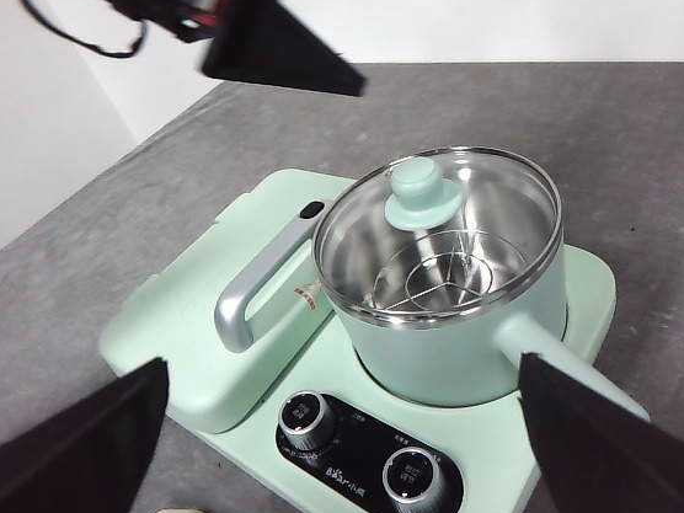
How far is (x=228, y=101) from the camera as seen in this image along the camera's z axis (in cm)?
98.9

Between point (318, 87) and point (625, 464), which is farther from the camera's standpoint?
point (318, 87)

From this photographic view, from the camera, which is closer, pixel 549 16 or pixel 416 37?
pixel 549 16

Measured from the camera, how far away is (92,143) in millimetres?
1562

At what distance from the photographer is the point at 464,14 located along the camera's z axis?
2.506 ft

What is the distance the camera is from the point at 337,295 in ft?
1.10

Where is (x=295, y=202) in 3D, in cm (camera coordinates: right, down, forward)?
(-4.3, -5.1, 51.7)

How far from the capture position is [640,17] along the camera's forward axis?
63.5cm

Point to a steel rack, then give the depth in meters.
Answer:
(432, 272), 0.373 meters

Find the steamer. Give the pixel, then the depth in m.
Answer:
(444,354), 0.316 m

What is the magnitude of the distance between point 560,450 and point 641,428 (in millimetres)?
18

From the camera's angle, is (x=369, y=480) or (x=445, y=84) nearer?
(x=369, y=480)

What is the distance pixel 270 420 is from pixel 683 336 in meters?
0.30

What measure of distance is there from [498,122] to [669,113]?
0.18 meters

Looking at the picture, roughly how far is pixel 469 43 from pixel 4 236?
1277 mm

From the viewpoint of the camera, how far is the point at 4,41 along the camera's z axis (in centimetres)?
132.8

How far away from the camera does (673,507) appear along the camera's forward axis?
7.3cm

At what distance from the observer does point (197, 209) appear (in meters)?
0.75

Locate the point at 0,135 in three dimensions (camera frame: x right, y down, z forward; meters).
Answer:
(-0.850, -0.301, 1.382)
